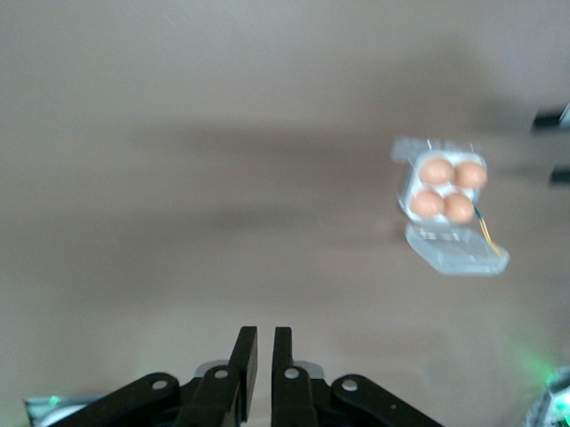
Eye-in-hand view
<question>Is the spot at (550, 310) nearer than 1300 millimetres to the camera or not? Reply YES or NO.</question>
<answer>YES</answer>
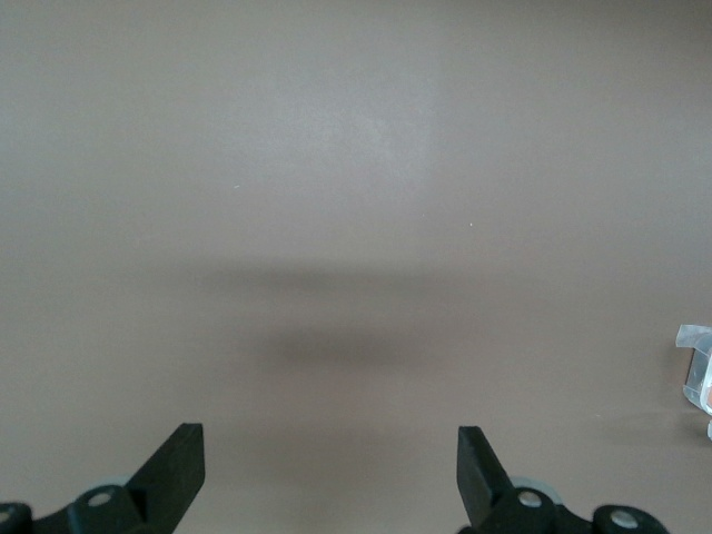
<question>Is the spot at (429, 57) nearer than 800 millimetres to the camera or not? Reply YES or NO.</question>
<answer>YES</answer>
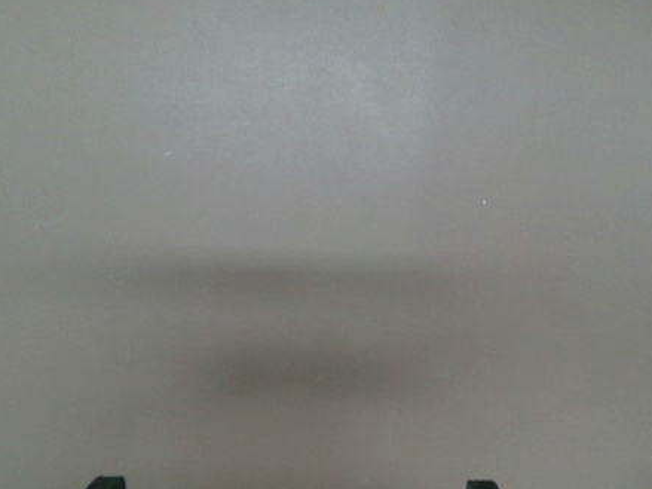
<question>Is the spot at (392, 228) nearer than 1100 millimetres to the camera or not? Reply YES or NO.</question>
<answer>YES</answer>
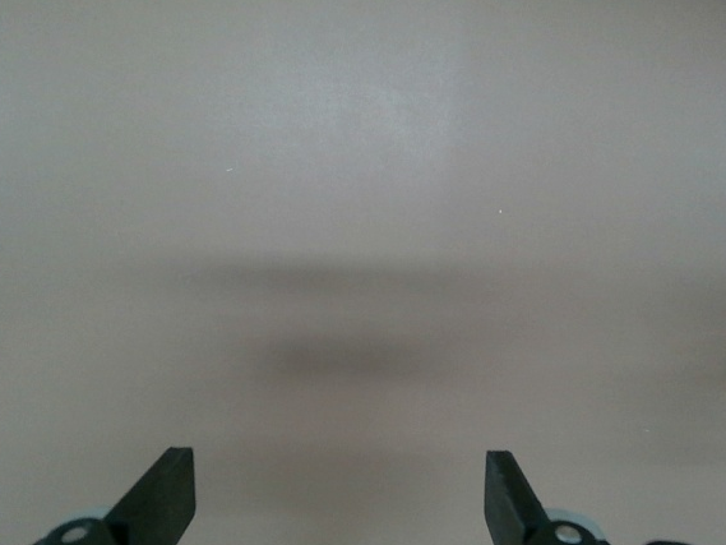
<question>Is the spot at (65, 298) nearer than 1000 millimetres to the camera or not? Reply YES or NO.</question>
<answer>YES</answer>
